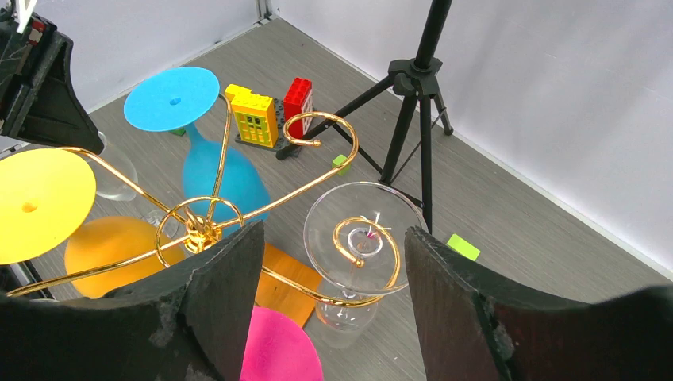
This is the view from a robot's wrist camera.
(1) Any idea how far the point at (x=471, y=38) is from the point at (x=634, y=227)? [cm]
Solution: Roughly 42.9 centimeters.
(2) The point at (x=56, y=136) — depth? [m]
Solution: 0.331 meters from the camera.
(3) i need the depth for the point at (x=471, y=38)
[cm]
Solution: Around 59.0 centimeters.
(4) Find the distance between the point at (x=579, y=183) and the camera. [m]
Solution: 0.606 meters from the camera.
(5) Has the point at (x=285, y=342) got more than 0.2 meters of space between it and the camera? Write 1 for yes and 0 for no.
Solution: 0
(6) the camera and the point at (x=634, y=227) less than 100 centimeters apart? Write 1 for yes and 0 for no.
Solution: 1
